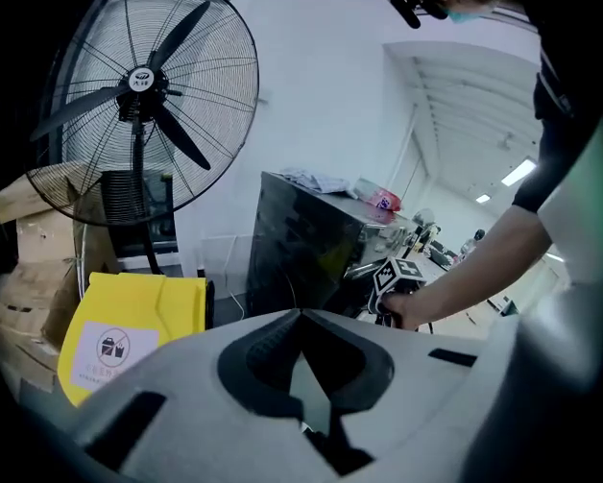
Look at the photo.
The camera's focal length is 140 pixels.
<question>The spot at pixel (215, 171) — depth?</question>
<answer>about 44.6 cm</answer>
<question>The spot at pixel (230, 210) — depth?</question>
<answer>about 80.2 cm</answer>
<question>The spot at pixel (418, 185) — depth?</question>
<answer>about 333.9 cm</answer>
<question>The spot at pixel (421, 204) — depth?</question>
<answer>about 412.0 cm</answer>
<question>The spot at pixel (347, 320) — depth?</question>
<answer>about 9.1 cm</answer>
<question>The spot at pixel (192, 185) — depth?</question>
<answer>about 41.4 cm</answer>
